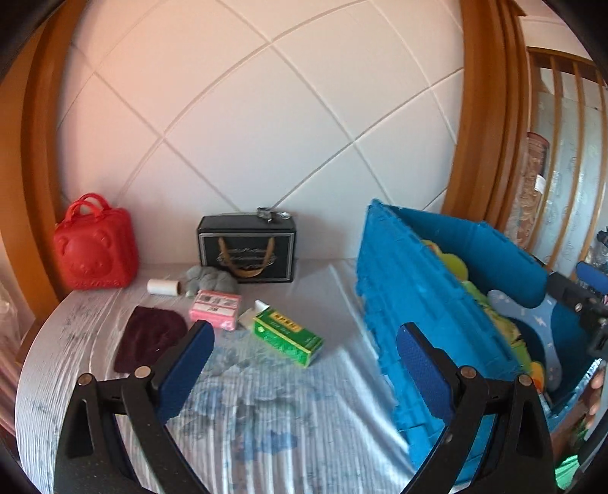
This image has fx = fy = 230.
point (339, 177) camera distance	72.6 cm
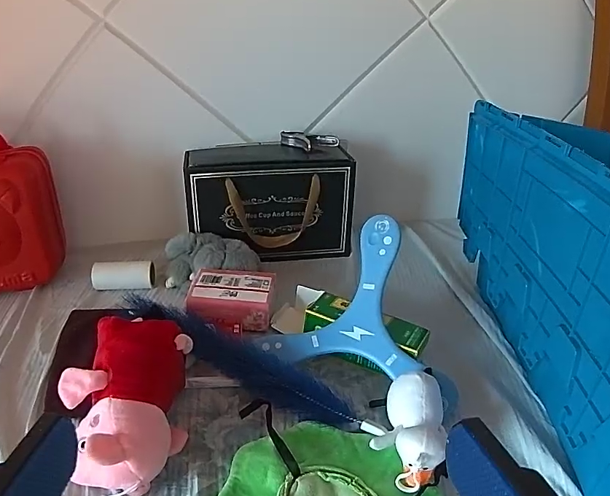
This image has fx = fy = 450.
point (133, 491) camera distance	34.9 cm
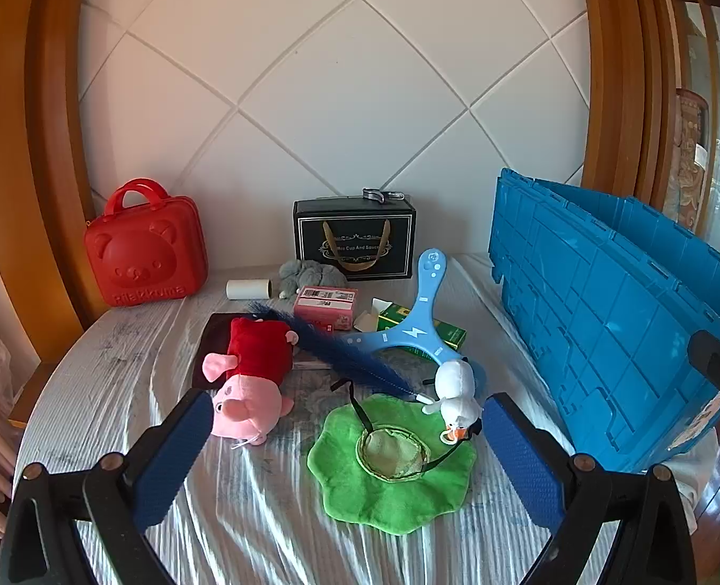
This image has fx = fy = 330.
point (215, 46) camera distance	53.9 cm
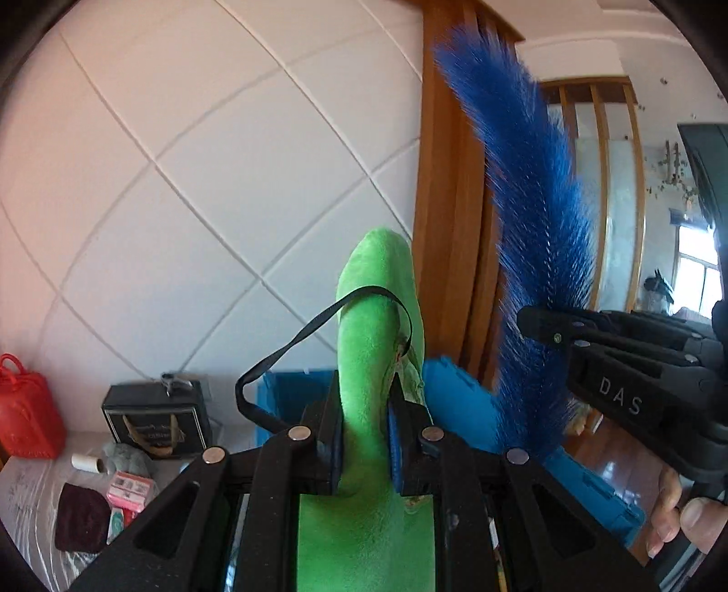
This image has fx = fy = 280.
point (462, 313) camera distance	82.1 cm
